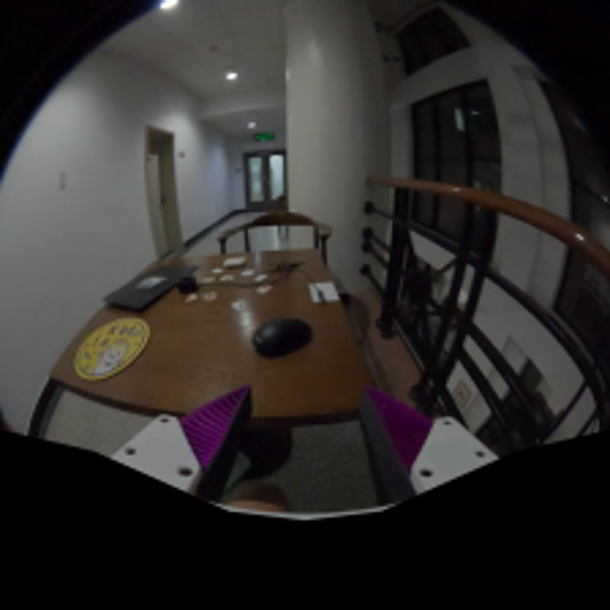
**Question:** Where along the depth axis is the desk seen at x=205, y=349, counting from the camera? Tell me briefly. If something is missing from the image, reply "NOT_FOUND".
**Answer:** Somewhere near 15.7in.

**Question:** What's the camera depth reading for point x=129, y=333? Tell me briefly.
**Answer:** I'd estimate 16.7in.

**Question:** Is a round yellow disc visible? (Y/N)
**Answer:** Y

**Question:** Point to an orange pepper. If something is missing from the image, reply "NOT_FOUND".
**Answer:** NOT_FOUND

**Question:** If I drew a straight line from point x=219, y=374 to point x=279, y=181, how long would it be? Tell me briefly.
**Answer:** Somewhere around 282.5in.

